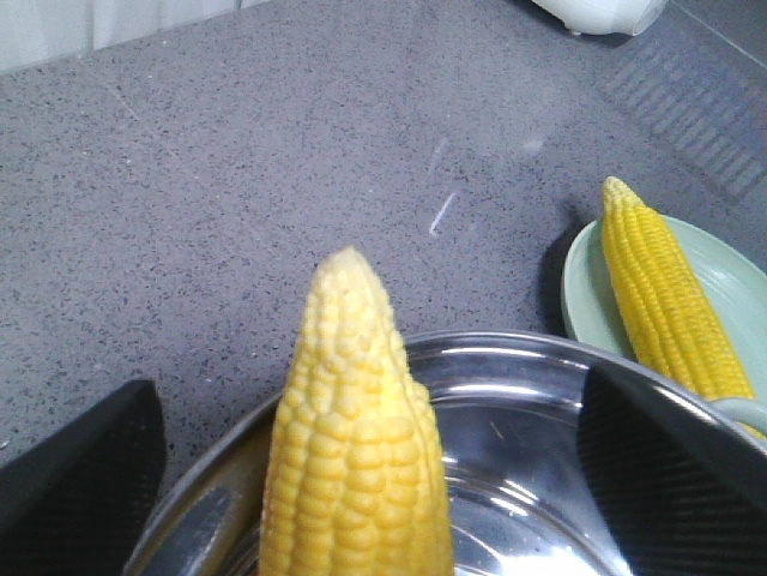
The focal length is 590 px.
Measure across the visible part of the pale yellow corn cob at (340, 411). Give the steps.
Actual span ≈ 3.5 cm
Opposite edges: (277, 411), (433, 411)
Span in the image = 433 − 277 = 156 px
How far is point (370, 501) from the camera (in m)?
0.120
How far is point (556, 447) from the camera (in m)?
0.208
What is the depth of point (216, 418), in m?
0.279
